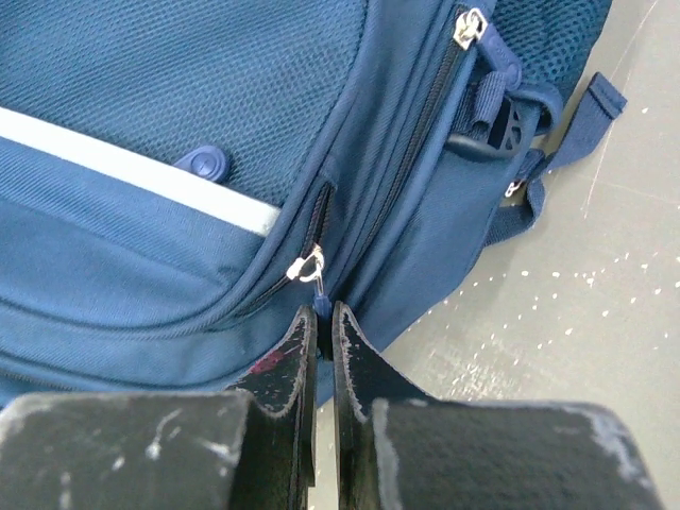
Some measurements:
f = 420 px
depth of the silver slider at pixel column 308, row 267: 13 cm
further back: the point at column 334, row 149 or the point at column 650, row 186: The point at column 650, row 186
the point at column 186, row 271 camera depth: 14 cm
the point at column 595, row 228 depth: 22 cm
